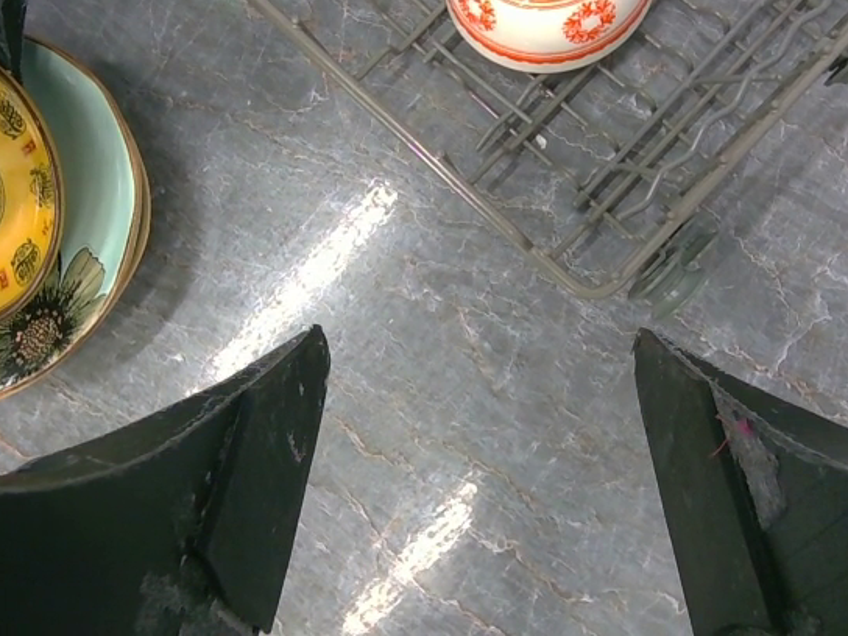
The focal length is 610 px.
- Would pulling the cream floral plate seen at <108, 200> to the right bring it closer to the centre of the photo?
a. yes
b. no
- a. yes
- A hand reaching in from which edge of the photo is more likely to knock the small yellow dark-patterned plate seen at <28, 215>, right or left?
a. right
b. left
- b. left
